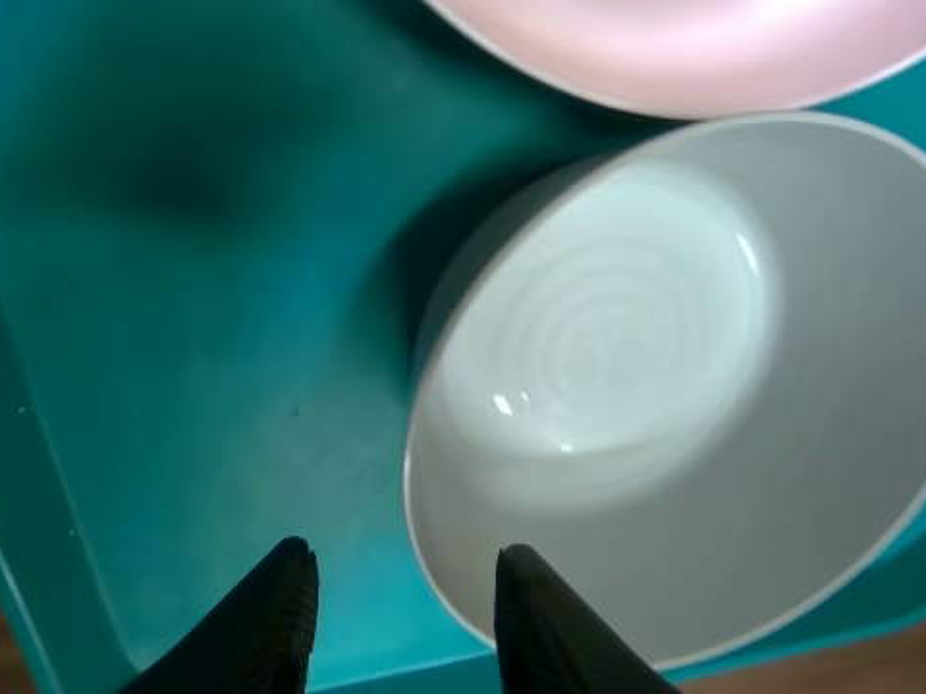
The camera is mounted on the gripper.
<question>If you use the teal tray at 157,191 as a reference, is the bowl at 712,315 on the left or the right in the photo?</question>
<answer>right</answer>
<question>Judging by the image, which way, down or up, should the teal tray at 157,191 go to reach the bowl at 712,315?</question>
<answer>down</answer>
